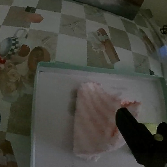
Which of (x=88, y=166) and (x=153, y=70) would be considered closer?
(x=88, y=166)

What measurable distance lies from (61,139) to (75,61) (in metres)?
0.141

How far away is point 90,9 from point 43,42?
0.604 feet

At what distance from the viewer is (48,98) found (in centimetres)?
20.3

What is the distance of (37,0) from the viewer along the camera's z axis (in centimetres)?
27.9

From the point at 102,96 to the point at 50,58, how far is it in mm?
112

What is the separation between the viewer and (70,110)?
0.210 m

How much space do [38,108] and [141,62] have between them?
263mm

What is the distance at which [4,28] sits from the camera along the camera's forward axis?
0.219 metres

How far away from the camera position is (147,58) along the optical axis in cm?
33.8

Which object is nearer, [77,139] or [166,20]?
[77,139]

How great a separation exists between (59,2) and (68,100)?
0.251 metres

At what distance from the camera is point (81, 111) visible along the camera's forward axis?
20.3cm

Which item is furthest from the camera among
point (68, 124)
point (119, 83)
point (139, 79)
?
point (139, 79)

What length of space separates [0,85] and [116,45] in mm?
260

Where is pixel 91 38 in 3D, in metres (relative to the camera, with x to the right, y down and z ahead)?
(0.019, -0.096, 0.285)

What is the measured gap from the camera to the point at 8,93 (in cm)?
18.6

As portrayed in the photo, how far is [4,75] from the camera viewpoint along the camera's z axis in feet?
0.630

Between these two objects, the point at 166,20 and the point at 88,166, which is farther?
the point at 166,20

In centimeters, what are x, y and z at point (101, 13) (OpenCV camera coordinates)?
(5.6, -18.9, 34.0)

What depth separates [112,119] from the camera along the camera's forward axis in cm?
19.9

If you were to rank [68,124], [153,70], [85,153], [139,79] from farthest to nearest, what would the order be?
[153,70] → [139,79] → [68,124] → [85,153]

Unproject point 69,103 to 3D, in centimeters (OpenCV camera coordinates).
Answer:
(-2.2, 3.1, 21.3)
